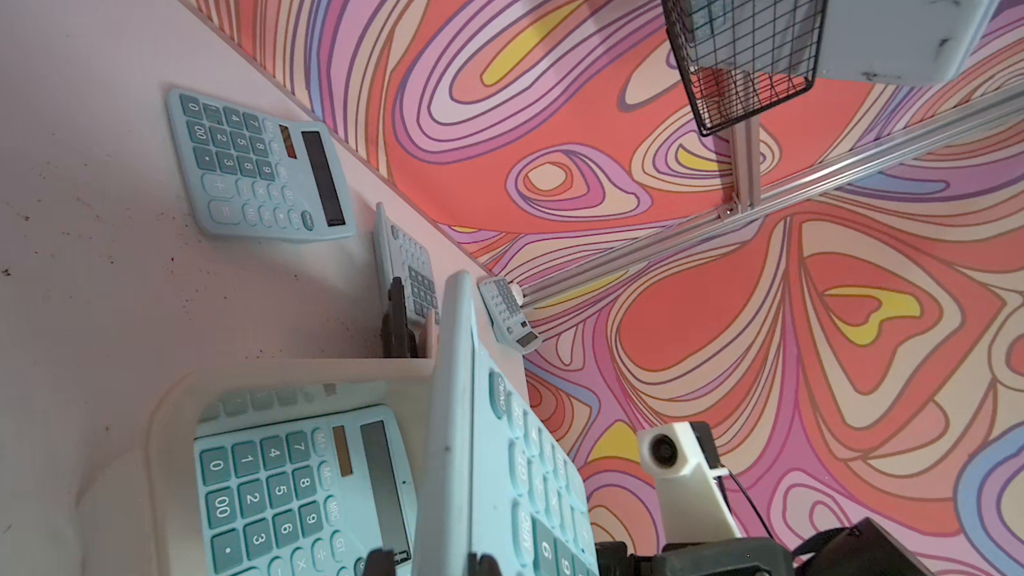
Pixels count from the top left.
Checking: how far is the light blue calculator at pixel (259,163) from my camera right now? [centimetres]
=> 38.5cm
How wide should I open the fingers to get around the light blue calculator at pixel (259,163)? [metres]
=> 0.147m
